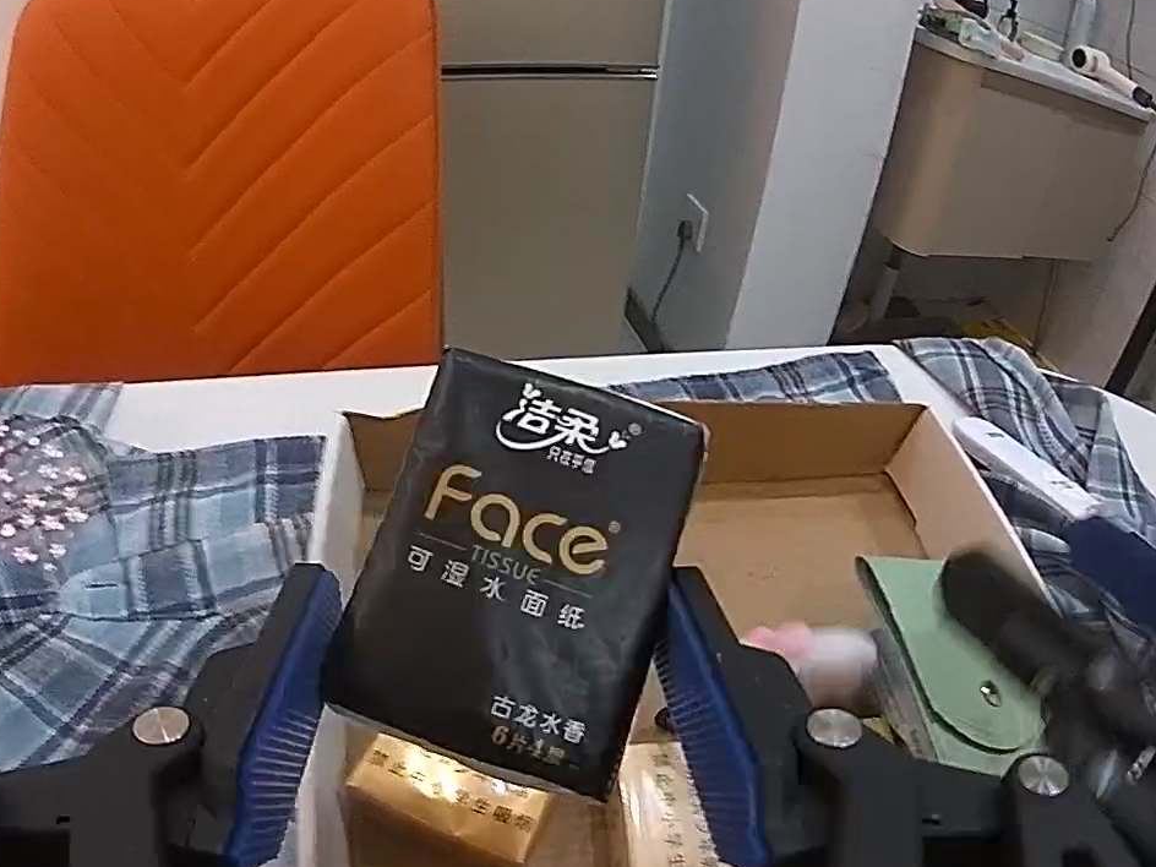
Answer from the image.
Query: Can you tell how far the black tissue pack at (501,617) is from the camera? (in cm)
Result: approx. 10.9 centimeters
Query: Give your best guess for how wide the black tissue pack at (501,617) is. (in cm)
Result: approx. 4.5 centimeters
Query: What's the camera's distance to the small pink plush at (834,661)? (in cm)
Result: approx. 19.2 centimeters
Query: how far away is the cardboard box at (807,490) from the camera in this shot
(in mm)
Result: approx. 295 millimeters
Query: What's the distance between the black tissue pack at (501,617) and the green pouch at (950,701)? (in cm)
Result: approx. 16.4 centimeters
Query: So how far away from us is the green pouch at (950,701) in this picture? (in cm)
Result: approx. 17.9 centimeters
